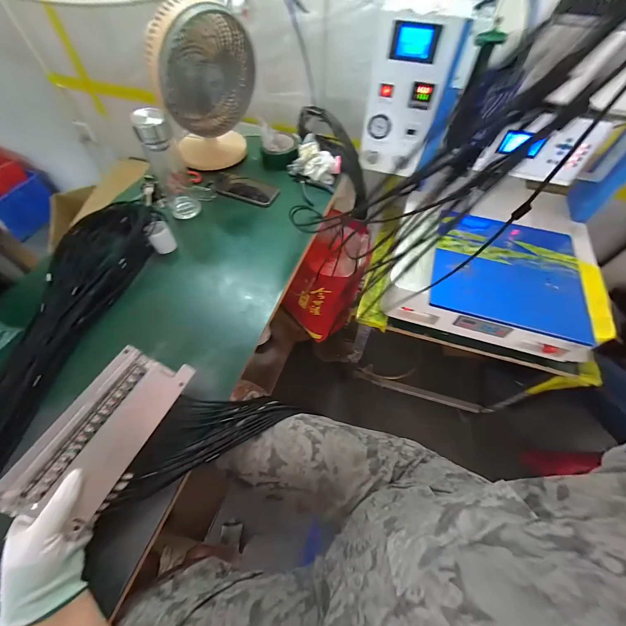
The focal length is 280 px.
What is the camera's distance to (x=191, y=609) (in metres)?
0.347

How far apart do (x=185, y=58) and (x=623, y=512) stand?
2.717 feet

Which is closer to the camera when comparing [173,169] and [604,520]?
[604,520]

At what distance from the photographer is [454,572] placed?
6.67 inches

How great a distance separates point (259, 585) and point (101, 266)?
61.4cm

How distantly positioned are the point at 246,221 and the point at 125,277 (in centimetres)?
27.3

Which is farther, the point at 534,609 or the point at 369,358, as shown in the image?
the point at 369,358

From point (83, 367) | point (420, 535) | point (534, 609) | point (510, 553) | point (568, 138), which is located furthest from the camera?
point (568, 138)

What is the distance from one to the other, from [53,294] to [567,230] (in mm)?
1161

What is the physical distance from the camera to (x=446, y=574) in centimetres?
17.2

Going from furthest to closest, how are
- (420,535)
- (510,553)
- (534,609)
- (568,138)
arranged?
(568,138) > (420,535) > (510,553) > (534,609)

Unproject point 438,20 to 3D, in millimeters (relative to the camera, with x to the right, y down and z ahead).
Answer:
(234, -547, 529)

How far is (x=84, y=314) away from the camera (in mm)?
500

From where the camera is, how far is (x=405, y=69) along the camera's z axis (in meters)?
0.633

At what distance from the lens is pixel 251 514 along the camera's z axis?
1001 millimetres

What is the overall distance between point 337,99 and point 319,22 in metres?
0.180

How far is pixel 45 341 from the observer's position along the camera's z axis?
462 millimetres

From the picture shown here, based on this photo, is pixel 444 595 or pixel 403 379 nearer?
pixel 444 595

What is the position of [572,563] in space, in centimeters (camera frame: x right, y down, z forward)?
(12.7, 12.3, 13.9)

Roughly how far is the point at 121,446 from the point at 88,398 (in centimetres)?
8.3

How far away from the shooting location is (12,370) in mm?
440

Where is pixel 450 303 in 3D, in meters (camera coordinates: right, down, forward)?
(0.277, -0.019, 0.569)

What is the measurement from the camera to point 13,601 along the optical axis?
10.59 inches
